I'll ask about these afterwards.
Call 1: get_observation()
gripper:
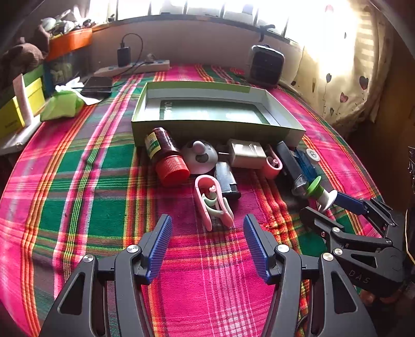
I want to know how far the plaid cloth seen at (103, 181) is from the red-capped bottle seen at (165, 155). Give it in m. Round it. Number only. 0.08
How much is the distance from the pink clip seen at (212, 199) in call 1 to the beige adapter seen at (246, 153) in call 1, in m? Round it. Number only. 0.07
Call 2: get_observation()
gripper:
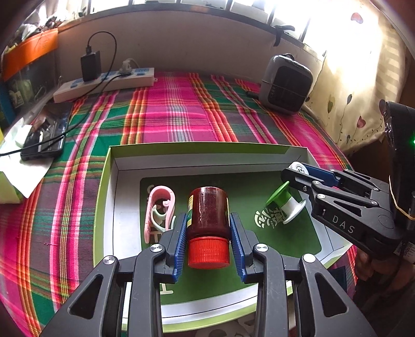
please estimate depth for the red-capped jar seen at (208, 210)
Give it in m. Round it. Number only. 0.11
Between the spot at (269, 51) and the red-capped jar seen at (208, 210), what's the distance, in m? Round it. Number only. 0.54
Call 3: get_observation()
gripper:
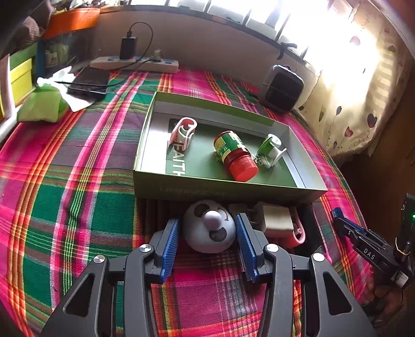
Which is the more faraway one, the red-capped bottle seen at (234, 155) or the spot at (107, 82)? spot at (107, 82)
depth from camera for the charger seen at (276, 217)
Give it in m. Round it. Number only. 0.14
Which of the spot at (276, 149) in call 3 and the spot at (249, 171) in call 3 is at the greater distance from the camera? spot at (276, 149) in call 3
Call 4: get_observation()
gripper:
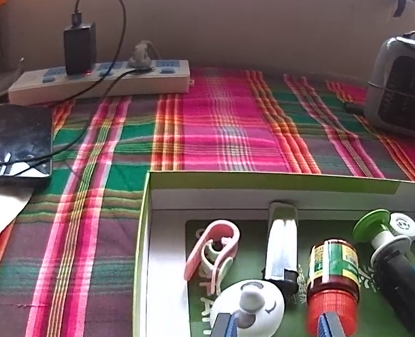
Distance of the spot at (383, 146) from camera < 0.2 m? no
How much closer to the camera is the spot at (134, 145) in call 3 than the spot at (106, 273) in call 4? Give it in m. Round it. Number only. 0.04
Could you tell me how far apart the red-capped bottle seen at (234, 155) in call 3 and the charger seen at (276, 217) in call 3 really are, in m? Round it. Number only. 0.08
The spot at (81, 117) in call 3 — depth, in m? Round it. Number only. 0.17
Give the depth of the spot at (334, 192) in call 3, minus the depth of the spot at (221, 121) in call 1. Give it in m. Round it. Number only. 0.09
